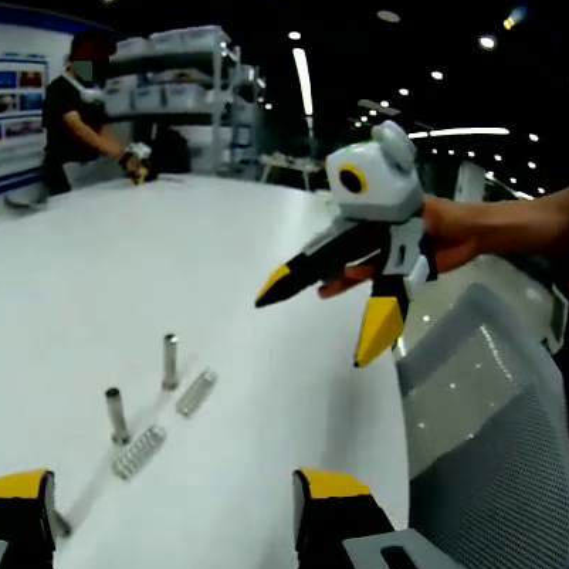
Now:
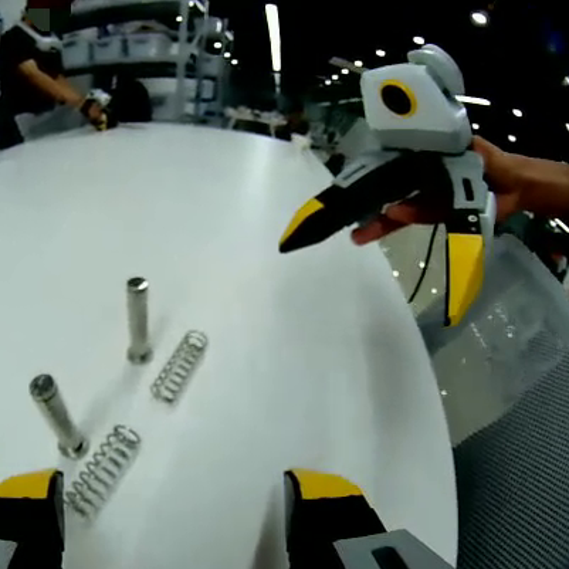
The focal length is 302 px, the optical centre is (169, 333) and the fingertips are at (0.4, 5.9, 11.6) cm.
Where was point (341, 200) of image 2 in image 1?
[306, 265]
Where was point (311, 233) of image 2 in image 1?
[280, 292]
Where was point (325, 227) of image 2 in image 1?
[291, 288]
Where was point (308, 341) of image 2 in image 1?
[292, 377]
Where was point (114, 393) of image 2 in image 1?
[150, 408]
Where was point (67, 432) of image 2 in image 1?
[122, 426]
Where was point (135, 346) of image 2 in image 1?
[167, 379]
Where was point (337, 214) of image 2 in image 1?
[302, 277]
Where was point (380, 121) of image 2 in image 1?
[341, 197]
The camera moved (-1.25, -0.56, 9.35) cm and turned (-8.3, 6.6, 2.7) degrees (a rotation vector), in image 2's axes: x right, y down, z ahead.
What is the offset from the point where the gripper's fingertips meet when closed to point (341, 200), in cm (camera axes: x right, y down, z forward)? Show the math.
Match in image 1: (306, 265)
Lens distortion: too large to triangulate
Depth ≈ 17.1 cm
Right of the camera ≈ 12.0 cm
Down from the camera ≈ -9.3 cm
From the fingertips = (right, down, depth) - fingertips = (12.0, -9.3, 17.1) - (0.4, 5.9, 11.6) = (11.6, -15.2, 5.5) cm
Between the fingers? no
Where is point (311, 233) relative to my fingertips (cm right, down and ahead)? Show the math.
Match in image 1: (280, 292)
Lens distortion: too large to triangulate
Depth ≈ 18.6 cm
Right of the camera ≈ 9.9 cm
Down from the camera ≈ -7.0 cm
From the fingertips = (right, down, depth) - fingertips = (9.9, -7.0, 18.6) - (0.4, 5.9, 11.6) = (9.5, -12.9, 7.0) cm
Between the fingers? no
